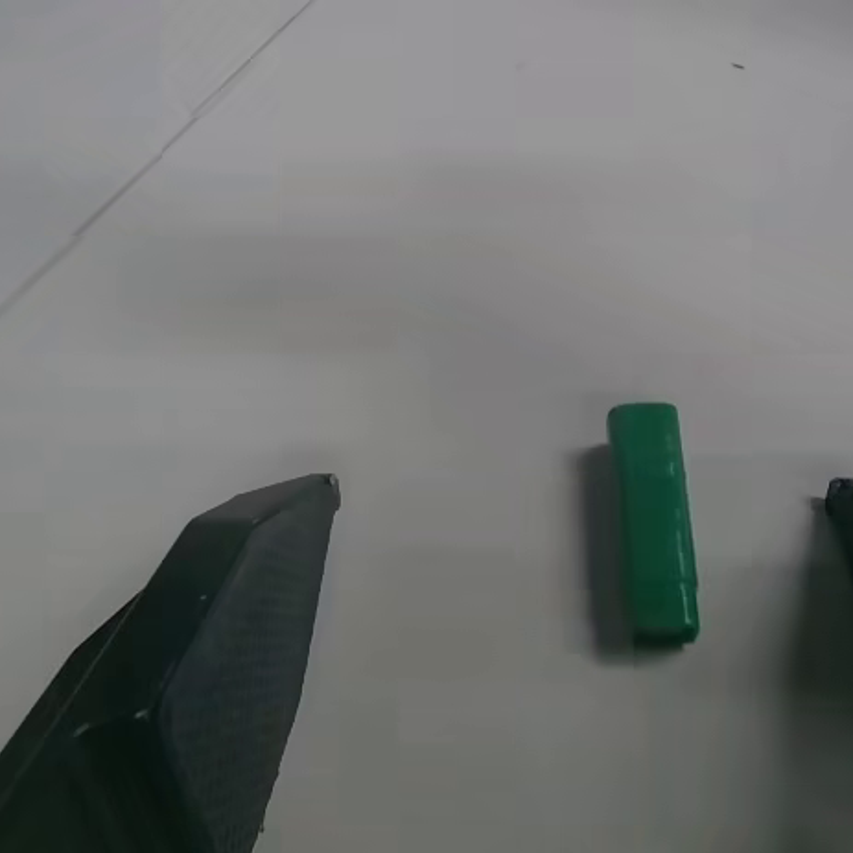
real length of the cap: 32 millimetres.
the cap depth (from camera): 92 millimetres.
